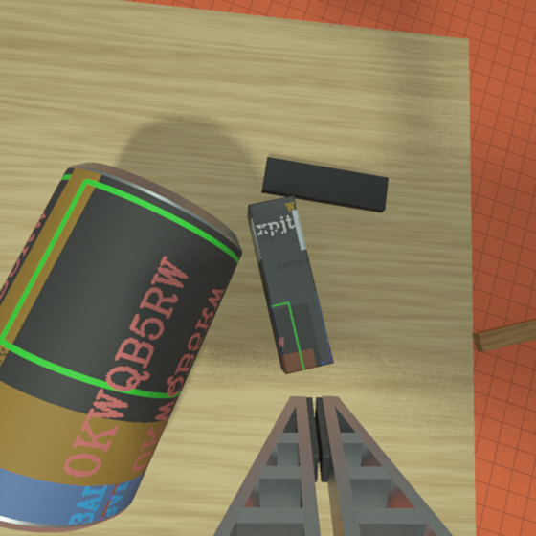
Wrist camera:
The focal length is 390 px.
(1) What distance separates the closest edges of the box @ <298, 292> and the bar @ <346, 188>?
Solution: Approx. 0.6 centimeters
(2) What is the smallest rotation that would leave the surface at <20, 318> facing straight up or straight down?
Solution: Approx. 23°
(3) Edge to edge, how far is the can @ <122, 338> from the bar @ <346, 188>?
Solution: Approx. 3.7 centimeters
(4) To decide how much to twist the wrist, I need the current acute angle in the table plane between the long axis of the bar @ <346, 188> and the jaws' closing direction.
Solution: Approx. 9°
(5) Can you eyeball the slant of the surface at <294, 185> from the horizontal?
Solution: Approx. 0°
